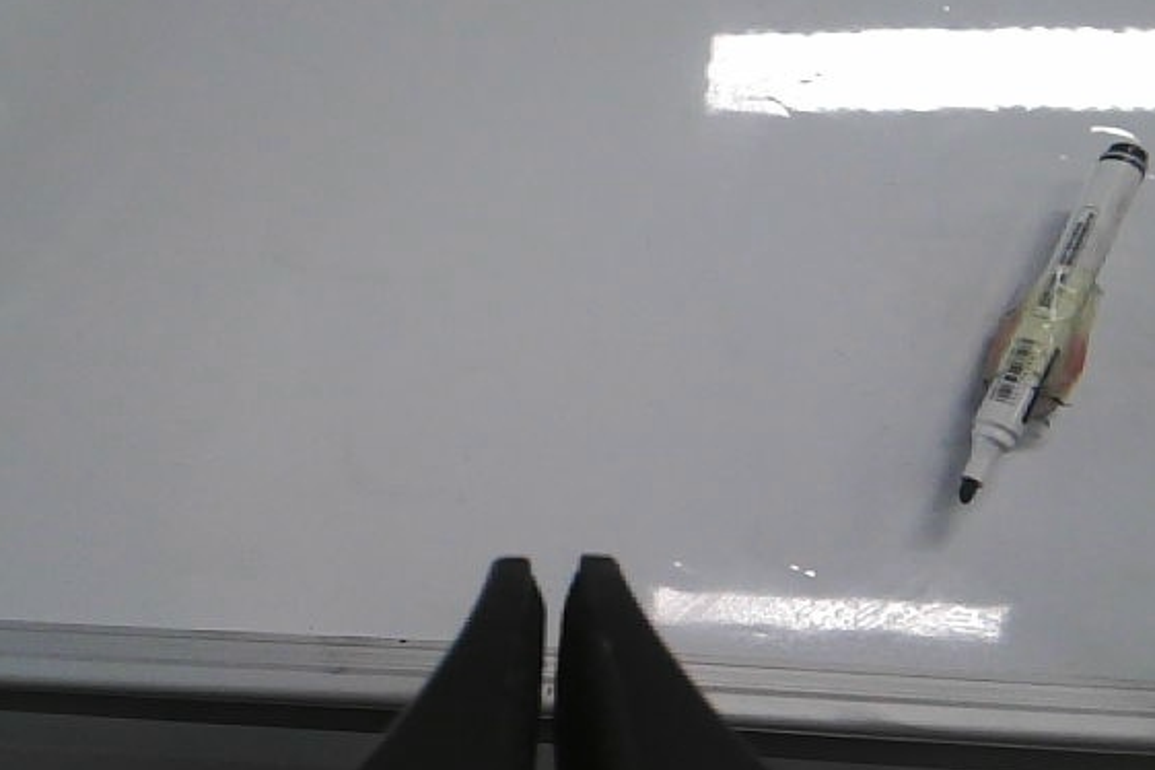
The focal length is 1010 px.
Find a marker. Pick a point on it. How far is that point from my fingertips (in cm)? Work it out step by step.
Where the fingertips would meet: pixel (551, 630), depth ≈ 11.6 cm
Marker: pixel (1036, 353), depth ≈ 33.4 cm
Ahead = object depth - fingertip depth = 33.4 - 11.6 = 21.8 cm
Right of the fingertips ≈ 15.8 cm
Down from the fingertips ≈ -2.9 cm
Distance = √(ahead² + right² + down²) = √(21.8² + 15.8² + (-2.9)²) = 27.1 cm
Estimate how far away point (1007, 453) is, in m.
0.342
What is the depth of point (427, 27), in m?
0.398
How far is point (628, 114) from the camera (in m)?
0.384
